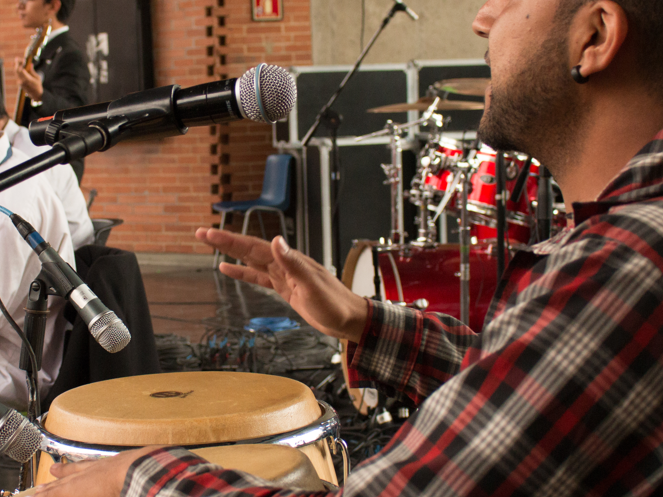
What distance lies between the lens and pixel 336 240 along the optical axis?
7.11 meters

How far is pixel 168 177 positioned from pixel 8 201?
6.18m

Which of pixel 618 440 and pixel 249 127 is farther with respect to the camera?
pixel 249 127

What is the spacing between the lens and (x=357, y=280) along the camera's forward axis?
16.3 ft

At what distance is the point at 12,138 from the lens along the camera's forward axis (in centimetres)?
435

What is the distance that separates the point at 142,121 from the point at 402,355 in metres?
0.45

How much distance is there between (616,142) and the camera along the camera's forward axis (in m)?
1.15

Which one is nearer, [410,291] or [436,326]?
[436,326]

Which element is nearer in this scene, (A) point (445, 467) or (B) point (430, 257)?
(A) point (445, 467)

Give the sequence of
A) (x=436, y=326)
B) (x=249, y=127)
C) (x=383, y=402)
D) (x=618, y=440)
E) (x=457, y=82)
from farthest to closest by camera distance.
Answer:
(x=249, y=127) → (x=457, y=82) → (x=383, y=402) → (x=436, y=326) → (x=618, y=440)

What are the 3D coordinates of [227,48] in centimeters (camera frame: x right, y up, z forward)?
(-86, 166, 878)

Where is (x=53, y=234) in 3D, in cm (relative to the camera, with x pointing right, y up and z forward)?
(-79, 4, 295)

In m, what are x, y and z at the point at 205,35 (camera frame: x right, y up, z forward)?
(-1.05, 1.77, 8.76)

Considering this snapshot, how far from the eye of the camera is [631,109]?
3.74 feet

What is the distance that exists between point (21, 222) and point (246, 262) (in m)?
0.75

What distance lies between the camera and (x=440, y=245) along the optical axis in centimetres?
519

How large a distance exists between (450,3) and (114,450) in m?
8.18

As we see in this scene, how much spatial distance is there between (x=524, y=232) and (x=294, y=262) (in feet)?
12.8

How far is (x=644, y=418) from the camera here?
886 mm

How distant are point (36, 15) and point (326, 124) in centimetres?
252

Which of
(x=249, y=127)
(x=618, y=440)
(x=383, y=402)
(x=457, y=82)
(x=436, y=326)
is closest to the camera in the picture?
(x=618, y=440)

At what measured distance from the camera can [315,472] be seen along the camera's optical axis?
1344mm

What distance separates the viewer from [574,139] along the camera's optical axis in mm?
1179
